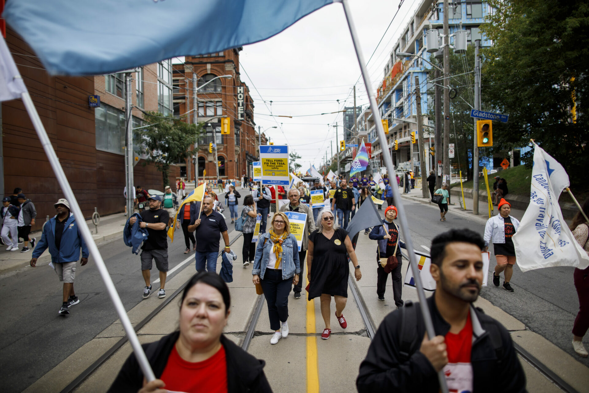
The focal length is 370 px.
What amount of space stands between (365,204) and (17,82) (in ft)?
15.5

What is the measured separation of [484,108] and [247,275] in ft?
86.6

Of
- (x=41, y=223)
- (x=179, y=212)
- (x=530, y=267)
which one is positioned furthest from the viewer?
(x=41, y=223)

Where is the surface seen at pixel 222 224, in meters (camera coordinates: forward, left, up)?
(6.54, 1.27, -0.49)

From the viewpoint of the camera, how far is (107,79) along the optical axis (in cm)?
2111

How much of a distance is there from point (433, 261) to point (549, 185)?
12.0 feet

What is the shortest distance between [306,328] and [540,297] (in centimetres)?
408

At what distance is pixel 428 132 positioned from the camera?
3891 centimetres

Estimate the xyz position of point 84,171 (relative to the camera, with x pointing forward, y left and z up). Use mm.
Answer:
(18250, 10414, 1255)

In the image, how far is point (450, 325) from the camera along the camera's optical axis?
1.85 metres

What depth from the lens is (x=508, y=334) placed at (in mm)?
1854

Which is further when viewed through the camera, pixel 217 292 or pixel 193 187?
pixel 193 187

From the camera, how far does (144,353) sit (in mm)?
1811

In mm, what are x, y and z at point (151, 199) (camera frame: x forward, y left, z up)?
(6789, 2635, -48)

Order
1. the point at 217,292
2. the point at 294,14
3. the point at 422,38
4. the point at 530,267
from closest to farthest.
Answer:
the point at 217,292 < the point at 294,14 < the point at 530,267 < the point at 422,38

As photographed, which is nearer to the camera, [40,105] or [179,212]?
[179,212]

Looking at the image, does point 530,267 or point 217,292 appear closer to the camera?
point 217,292

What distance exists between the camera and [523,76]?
15.1m

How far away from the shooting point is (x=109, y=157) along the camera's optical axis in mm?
21453

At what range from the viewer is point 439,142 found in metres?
22.8

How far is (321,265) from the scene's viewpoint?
4.91 m

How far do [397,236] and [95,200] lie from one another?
17811 millimetres

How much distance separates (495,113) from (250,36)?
14.6 metres
